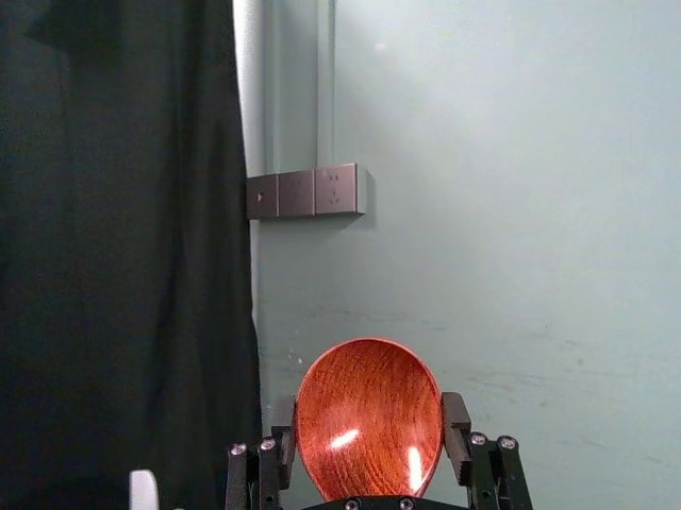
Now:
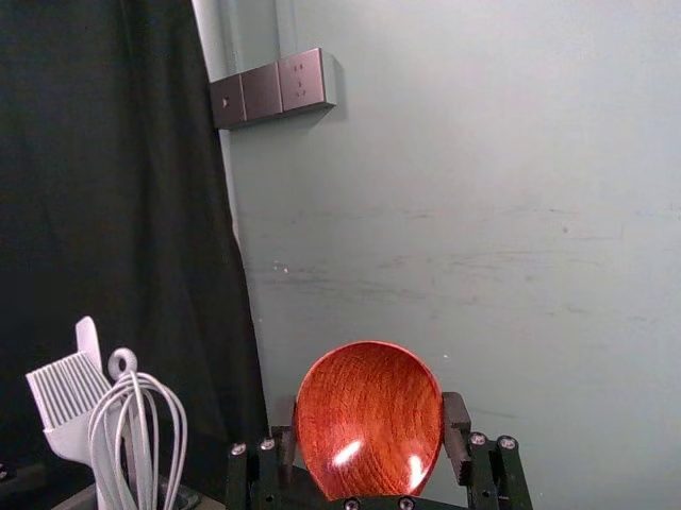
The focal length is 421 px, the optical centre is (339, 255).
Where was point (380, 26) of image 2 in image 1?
[413, 150]
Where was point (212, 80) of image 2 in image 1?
[249, 175]
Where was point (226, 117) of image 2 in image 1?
[259, 210]
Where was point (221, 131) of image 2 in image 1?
[252, 220]
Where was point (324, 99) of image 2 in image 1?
[355, 209]
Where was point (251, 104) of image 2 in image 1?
[285, 203]
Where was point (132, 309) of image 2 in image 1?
[145, 389]
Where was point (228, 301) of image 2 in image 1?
[239, 385]
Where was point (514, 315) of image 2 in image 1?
[527, 438]
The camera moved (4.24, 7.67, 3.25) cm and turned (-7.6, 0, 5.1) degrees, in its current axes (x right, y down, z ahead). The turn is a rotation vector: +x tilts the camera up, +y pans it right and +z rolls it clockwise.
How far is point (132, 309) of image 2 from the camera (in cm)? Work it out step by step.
Match in image 1: (145, 389)
Lens distortion: small
Without the rotation = (145, 389) rotated by (7.6, 0, -5.1) degrees = (162, 346)
Disparity in y = 346 - 309 = 37 px
Pixels from centre = 346 - 255 = 91 px
Depth = (focal length × move down - pixels from centre × move ahead) / disparity = (421 × 7.67 - 91 × 3.25) / 37 = (3229.07 - 295.75) / 37 = 2933.32 / 37 = 79.3 cm
